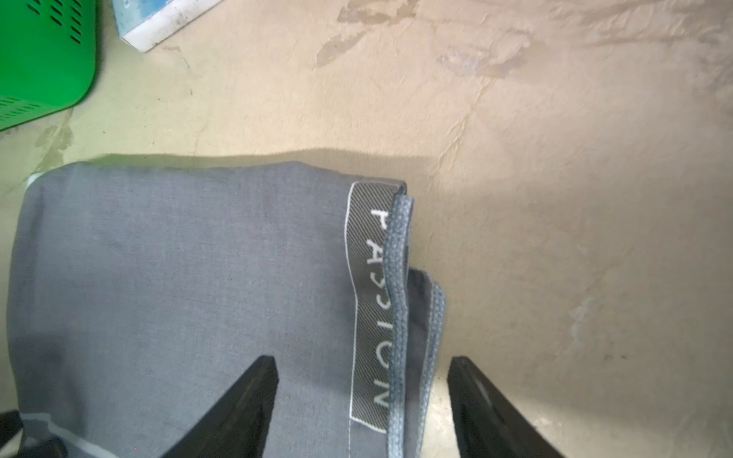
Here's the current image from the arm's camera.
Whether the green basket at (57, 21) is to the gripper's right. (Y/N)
N.
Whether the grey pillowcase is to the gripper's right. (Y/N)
N.
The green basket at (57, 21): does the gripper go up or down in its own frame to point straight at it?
Up.
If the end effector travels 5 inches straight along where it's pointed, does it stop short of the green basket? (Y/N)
Y.
